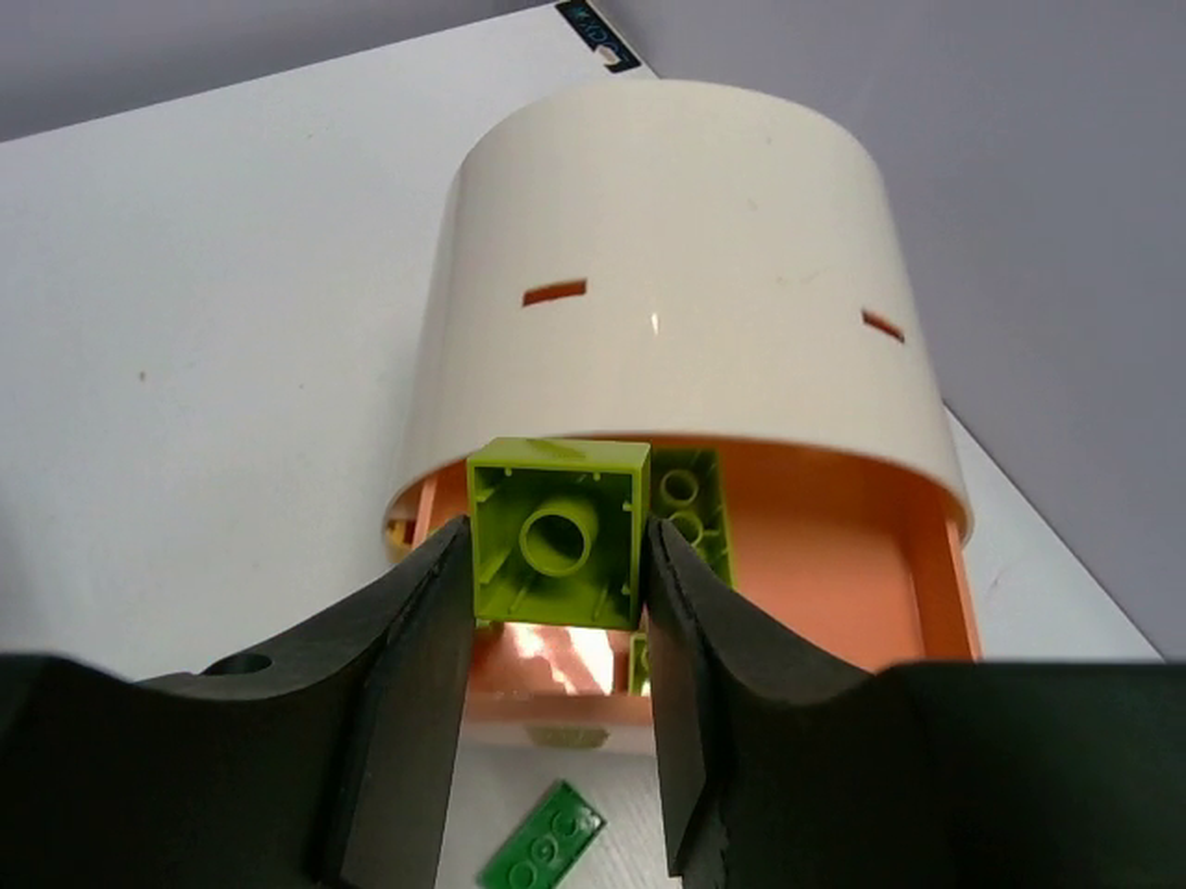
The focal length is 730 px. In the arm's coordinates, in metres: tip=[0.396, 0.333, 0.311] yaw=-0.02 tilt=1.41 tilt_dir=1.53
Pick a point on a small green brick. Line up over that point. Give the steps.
Small green brick: at (558, 832)
Going straight down, the gripper lands at: (562, 536)
Offset right in the picture: about 0.026 m
Offset up in the picture: about -0.044 m
Picture right, in the arm's axes = (cos(yaw), sin(yaw)) = (cos(-0.02), sin(-0.02)) = (1.000, -0.020)
Picture up, in the arm's axes = (-sin(yaw), cos(yaw)) = (0.020, 1.000)
Move = offset right * picture right + offset up * picture up = 0.026 * (1.000, -0.020) + (-0.044) * (0.020, 1.000) = (0.025, -0.045) m
New position = tip + move = (0.396, 0.333) + (0.025, -0.045) = (0.421, 0.288) m
Distance to move = sqrt(0.025^2 + (-0.045)^2) = 0.051 m
Already lined up (within 0.02 m)? 0.051 >= 0.02, so no
